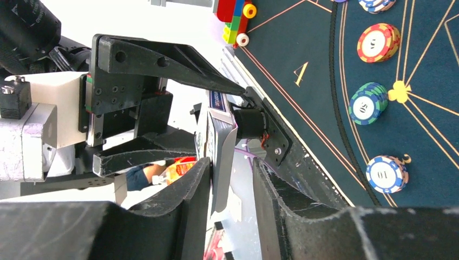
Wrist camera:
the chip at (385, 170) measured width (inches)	1.5
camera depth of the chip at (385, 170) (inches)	10.0
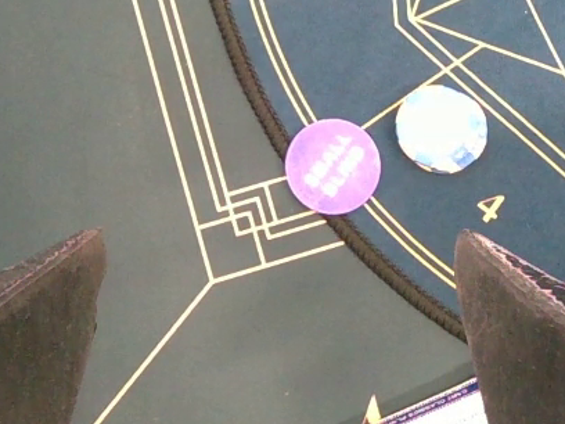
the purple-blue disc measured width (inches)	1.8
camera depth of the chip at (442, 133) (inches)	11.4
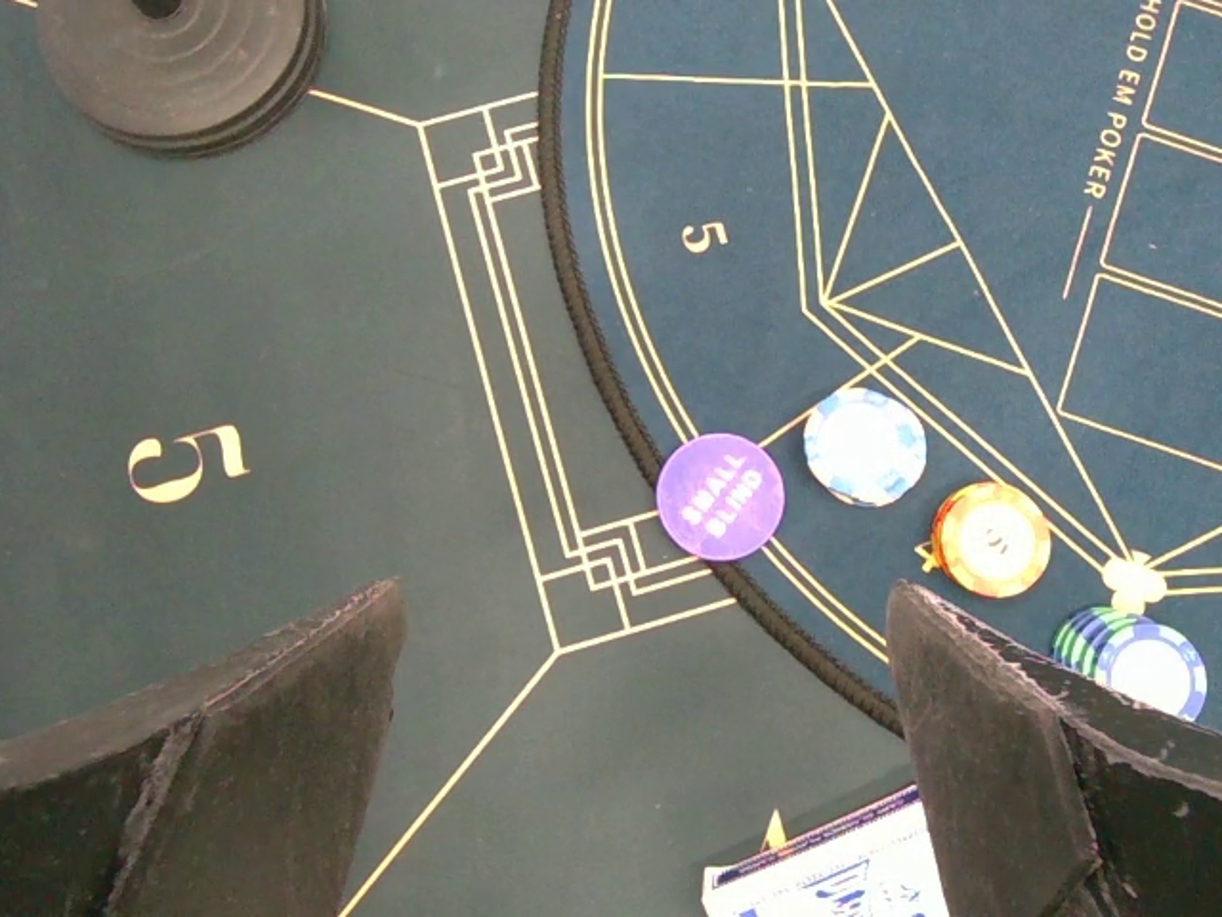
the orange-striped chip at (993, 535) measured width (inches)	1.7
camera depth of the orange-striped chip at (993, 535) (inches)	11.6
